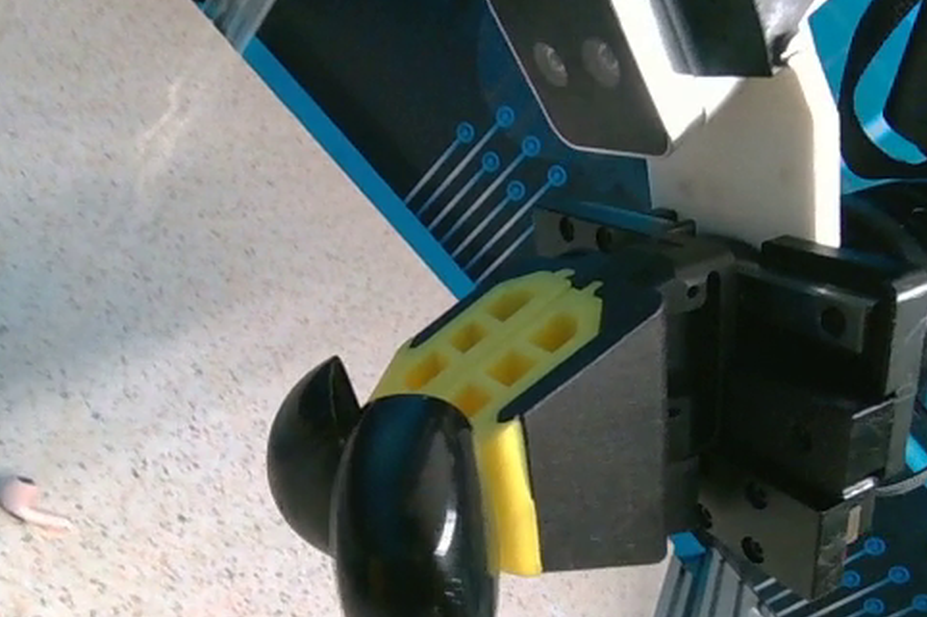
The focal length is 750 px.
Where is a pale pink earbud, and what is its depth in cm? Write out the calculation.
Location: (18, 493)
Opposite edges: (5, 480), (48, 527)
Size in the image = sqrt((48 - 5)^2 + (527 - 480)^2) = 64 px
True size: about 2.7 cm
Depth = focal length * true size / size in the image = 750 * 2.7 / 64 = 31.6 cm
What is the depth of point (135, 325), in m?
0.428
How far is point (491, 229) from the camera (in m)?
0.741
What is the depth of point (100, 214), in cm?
46.0
